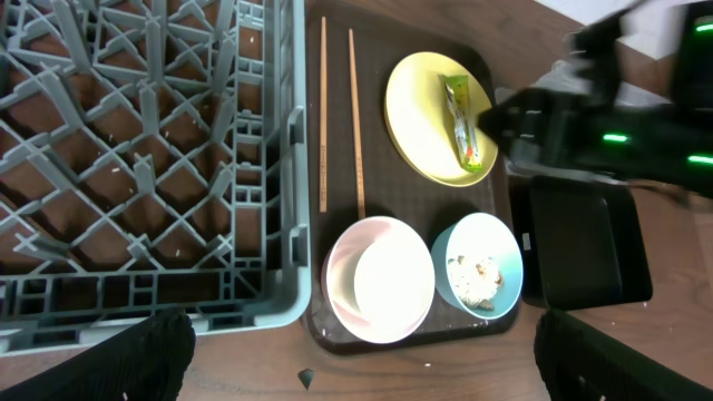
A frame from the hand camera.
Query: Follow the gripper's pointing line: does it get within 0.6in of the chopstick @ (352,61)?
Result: No
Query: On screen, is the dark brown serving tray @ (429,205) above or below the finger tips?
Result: The dark brown serving tray @ (429,205) appears above the finger tips in the photo.
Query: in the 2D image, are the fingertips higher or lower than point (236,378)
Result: The fingertips are higher in the 2D image.
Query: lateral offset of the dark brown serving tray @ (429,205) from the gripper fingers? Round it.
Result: About 3in to the right.
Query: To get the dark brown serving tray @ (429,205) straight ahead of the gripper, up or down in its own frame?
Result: Move down.
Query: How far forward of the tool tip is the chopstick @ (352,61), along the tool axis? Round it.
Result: Around 16in forward.
